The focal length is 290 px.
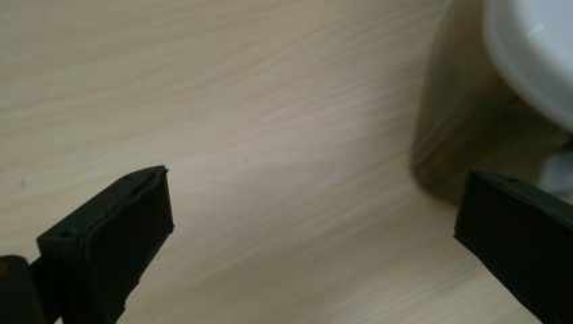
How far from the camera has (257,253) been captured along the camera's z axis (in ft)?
0.622

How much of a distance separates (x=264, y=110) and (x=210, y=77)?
0.184 ft

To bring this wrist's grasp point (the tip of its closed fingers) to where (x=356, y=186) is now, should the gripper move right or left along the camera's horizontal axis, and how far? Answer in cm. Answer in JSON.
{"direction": "right", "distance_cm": 4.1}

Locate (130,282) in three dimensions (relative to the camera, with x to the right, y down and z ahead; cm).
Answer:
(-3.8, 2.9, 7.0)

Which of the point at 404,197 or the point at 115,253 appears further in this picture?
the point at 404,197

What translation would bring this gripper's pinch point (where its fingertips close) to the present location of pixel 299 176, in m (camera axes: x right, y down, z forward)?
(0.000, 0.003, 0.100)

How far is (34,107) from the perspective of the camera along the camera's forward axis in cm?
22.5

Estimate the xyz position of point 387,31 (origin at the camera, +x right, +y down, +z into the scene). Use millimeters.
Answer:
(97, -126, 282)

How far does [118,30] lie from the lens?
0.264 m

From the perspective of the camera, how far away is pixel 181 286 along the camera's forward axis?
0.179 m

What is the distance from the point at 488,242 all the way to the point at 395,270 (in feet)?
0.399

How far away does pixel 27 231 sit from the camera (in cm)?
18.7

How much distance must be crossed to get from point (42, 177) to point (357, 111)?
0.775ft

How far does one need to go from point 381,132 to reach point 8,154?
27.5cm

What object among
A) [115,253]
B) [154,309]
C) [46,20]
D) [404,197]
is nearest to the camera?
[115,253]

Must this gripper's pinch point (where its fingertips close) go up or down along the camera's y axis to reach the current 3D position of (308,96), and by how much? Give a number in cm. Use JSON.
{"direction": "up", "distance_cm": 6.2}

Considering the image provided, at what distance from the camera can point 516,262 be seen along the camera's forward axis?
71 mm

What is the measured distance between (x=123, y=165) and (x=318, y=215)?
0.143m

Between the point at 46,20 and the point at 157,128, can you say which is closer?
the point at 157,128

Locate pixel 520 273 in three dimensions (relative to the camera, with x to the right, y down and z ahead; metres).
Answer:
(0.056, 0.027, 0.070)

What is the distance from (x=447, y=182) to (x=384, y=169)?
0.048 metres

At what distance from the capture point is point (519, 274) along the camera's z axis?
0.070 m

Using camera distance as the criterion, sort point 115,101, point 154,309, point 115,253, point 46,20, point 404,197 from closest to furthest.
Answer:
1. point 115,253
2. point 154,309
3. point 404,197
4. point 115,101
5. point 46,20

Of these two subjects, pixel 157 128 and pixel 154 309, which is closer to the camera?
pixel 154 309

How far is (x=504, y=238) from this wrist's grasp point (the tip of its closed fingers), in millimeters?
62

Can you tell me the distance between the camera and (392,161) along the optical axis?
0.222 metres

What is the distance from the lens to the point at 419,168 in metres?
0.222
